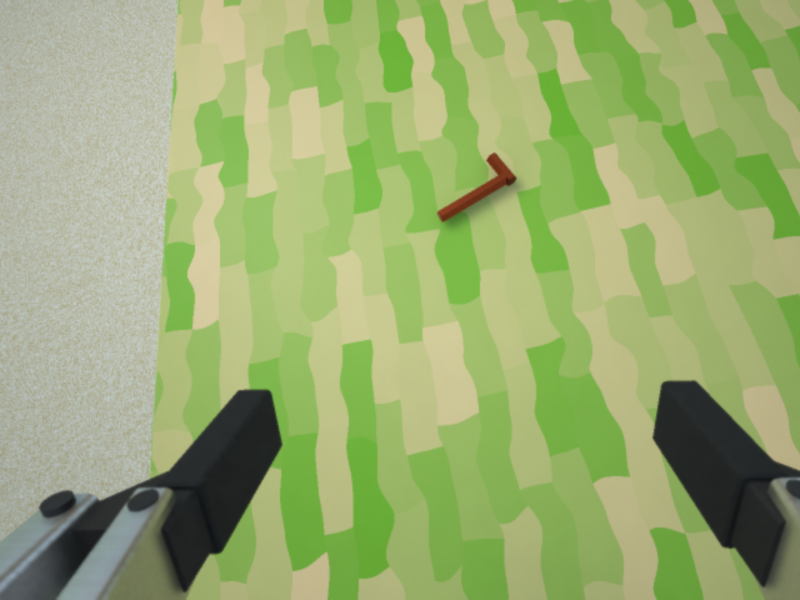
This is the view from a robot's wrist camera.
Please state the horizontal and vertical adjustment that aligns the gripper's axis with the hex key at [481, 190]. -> Correction is 0.5 in to the right and 1.5 in up.
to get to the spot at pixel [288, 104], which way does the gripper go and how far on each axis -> 4.6 in to the left, 3.4 in up and 8.8 in forward.
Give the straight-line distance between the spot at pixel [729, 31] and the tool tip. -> It measures 12.7 in.
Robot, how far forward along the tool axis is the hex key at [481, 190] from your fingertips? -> Something like 6.4 in.
